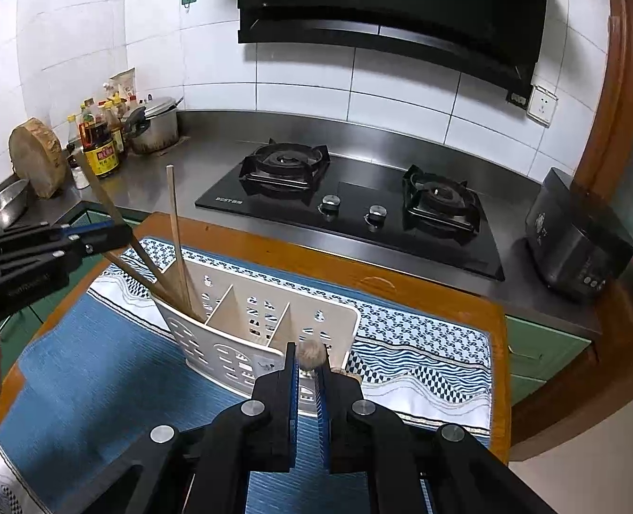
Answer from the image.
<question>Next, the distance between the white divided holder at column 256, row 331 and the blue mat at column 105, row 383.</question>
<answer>approximately 23.3 cm</answer>
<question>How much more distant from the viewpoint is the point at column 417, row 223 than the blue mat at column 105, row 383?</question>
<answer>approximately 38.1 cm</answer>
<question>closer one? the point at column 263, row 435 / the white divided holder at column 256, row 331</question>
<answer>the point at column 263, row 435</answer>
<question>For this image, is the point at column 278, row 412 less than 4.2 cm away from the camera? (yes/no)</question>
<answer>no</answer>
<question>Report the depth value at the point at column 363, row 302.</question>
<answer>approximately 43.5 cm</answer>
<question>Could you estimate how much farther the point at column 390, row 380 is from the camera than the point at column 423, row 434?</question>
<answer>approximately 27.0 cm</answer>
